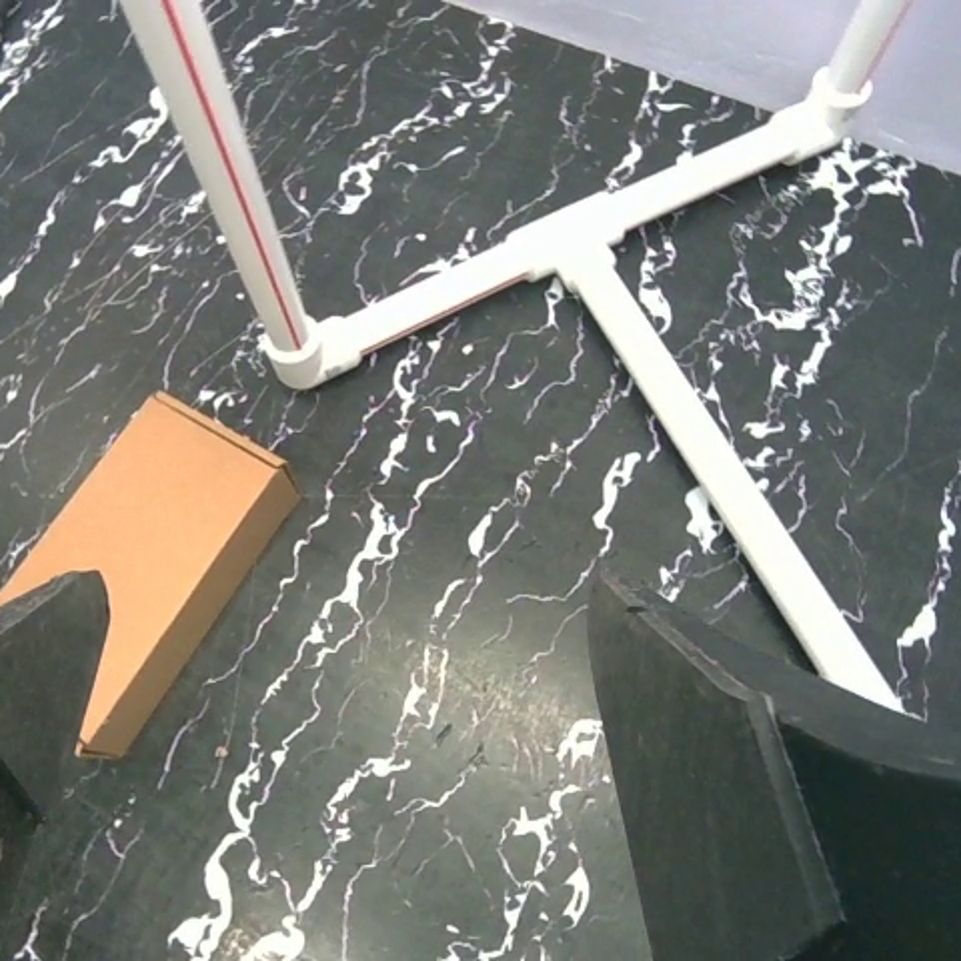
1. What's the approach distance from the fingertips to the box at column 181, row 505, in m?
roughly 0.215 metres
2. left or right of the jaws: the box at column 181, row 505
left
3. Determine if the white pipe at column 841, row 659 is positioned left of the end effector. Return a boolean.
false
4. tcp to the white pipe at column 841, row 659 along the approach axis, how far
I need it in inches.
roughly 5.1 inches
